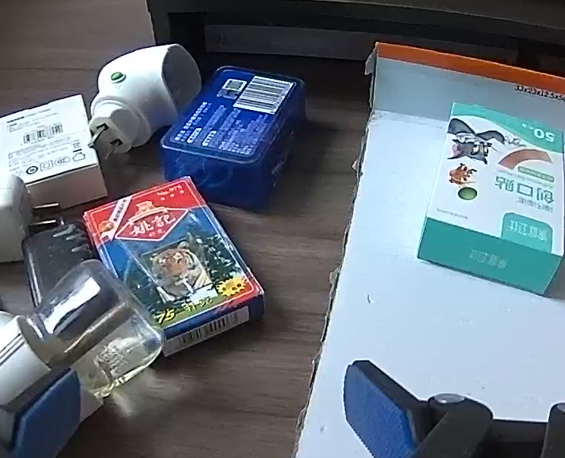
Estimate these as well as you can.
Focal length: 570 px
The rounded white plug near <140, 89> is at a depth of 12.4 inches.
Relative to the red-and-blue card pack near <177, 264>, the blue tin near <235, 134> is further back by 1.6 inches.
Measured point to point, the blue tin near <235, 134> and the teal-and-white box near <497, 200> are 5.6 inches apart.
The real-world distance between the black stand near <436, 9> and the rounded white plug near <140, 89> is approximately 7.3 inches.
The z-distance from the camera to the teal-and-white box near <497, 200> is 10.5 inches.
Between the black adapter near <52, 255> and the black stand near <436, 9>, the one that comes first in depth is the black adapter.
